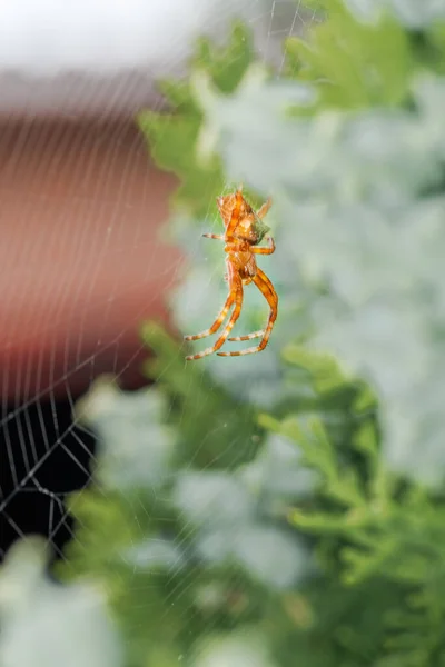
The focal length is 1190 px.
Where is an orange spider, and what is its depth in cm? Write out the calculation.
Pixel: (240, 270)
Edges: (236, 355), (240, 186)
Apparent span = √((240 - 236)² + (355 - 186)²) = 169 px
Real span ≈ 2.2 cm
Distance from the camera = focal length · real span / apparent span = 1190 · 2.2 / 169 = 15.5 cm
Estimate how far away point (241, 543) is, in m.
0.188
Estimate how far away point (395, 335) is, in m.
0.157
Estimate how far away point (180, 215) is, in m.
0.201
